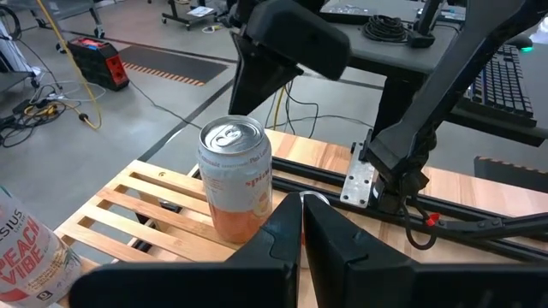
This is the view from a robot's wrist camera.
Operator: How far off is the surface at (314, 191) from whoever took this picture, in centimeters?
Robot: about 54.6 cm
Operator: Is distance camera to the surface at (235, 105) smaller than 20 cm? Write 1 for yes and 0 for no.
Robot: 0
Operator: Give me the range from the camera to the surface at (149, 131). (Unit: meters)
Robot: about 2.151 m
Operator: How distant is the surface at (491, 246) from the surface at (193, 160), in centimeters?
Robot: about 171.0 cm
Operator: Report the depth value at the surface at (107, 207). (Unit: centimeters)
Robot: about 33.8 cm
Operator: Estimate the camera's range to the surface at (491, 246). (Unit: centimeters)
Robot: about 45.2 cm
